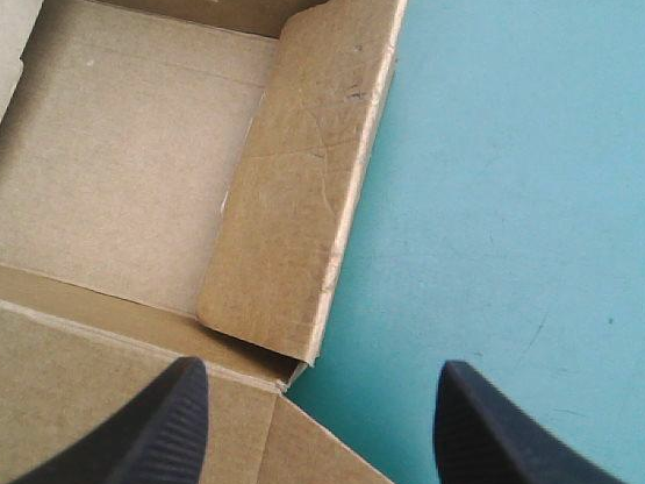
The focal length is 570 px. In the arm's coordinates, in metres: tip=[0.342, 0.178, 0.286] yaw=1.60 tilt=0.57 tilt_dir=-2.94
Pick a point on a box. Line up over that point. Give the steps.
Box: at (159, 199)
Going straight down, the gripper lands at: (355, 378)
Offset right in the picture ≈ -0.116 m
Offset up in the picture ≈ 0.101 m
Picture right, in the arm's axes = (cos(yaw), sin(yaw)) = (cos(1.60), sin(1.60)) = (-0.029, 1.000)
Picture up, in the arm's axes = (-sin(yaw), cos(yaw)) = (-1.000, -0.029)
Move = offset right · picture right + offset up · picture up = -0.116 · (-0.029, 1.000) + 0.101 · (-1.000, -0.029) = (-0.098, -0.119) m
New position = tip + move = (0.342, 0.178) + (-0.098, -0.119) = (0.244, 0.059) m
Distance to move = √((-0.098)² + (-0.119)²) = 0.154 m
Lined up before moving (within 0.02 m)? 0.154 ≥ 0.02, so no
